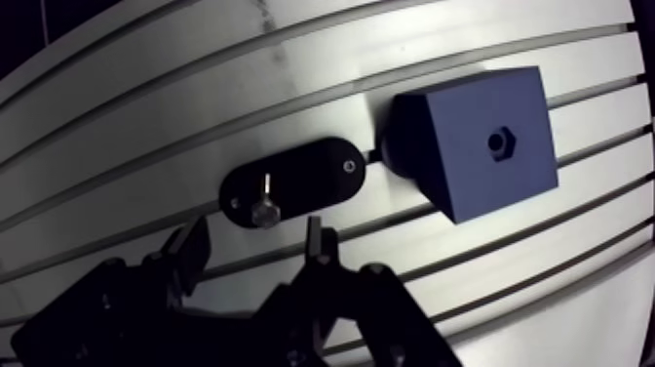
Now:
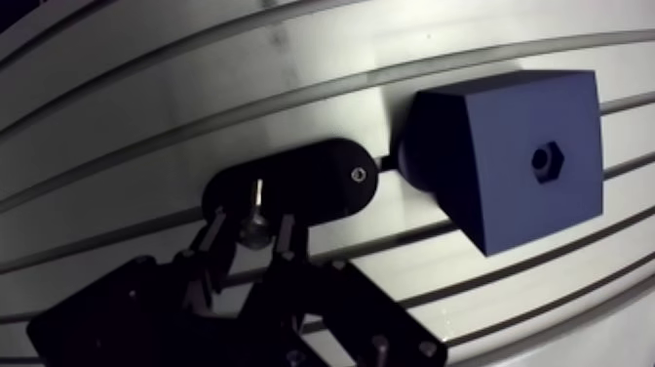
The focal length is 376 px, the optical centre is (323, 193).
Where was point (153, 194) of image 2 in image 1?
[176, 192]
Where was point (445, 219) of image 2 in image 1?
[427, 201]
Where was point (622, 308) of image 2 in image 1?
[602, 281]
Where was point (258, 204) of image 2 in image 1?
[267, 192]
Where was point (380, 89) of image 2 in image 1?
[364, 94]
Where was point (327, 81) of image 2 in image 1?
[318, 91]
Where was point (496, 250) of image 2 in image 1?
[463, 219]
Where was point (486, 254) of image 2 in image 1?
[456, 223]
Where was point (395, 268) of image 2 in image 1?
[386, 247]
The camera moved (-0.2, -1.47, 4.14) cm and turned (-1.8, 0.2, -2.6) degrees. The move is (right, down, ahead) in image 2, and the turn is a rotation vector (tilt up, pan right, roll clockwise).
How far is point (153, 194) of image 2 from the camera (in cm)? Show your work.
Same point in image 1: (176, 192)
Lens distortion: too large to triangulate
Depth ≈ 21.8 cm
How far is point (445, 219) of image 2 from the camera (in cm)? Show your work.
Same point in image 1: (427, 201)
Lens distortion: small
Without the rotation = (427, 201) rotated by (1.8, -0.2, 2.6) degrees = (425, 194)
Parallax in y = 194 - 219 = -25 px
Pixels from centre = 194 - 193 = 1 px
Depth = (focal length · move down - pixels from centre · move ahead) / parallax = (376 · (-1.47) - 1 · 4.14) / (-25) = (-552.72 - 4.14) / (-25) = -556.86 / (-25) = 22.3 cm
